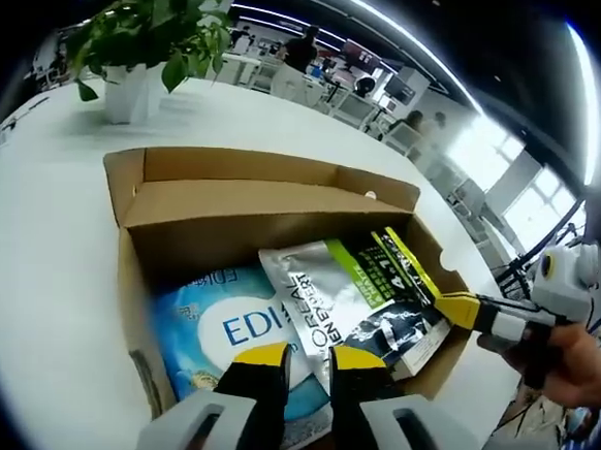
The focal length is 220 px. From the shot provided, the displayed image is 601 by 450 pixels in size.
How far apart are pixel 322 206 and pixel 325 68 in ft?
17.269

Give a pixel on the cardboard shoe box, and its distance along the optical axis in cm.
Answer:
(270,166), 28.8 cm

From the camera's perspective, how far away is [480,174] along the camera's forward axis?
10.617ft

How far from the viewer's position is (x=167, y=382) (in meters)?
0.075

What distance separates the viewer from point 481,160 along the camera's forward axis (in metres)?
3.212

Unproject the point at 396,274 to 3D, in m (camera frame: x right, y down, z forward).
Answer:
(0.089, 0.045, 0.185)

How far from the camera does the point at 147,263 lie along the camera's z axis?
0.354 ft

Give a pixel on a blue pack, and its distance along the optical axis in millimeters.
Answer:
(228,326), 118 millimeters

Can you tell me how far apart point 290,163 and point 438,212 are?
61.1 centimetres

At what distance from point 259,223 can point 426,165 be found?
162.63 inches

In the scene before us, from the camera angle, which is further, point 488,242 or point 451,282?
point 488,242

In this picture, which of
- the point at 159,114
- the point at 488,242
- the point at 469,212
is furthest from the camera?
the point at 469,212

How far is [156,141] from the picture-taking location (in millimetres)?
288

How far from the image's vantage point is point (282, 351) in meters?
0.091

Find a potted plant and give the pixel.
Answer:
[146,37]

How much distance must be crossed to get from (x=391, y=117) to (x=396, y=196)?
11.574ft

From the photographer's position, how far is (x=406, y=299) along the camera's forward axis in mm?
165

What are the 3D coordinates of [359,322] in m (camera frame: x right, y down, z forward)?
(0.042, 0.069, 0.139)

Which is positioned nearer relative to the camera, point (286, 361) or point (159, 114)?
point (286, 361)

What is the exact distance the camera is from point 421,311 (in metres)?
0.160
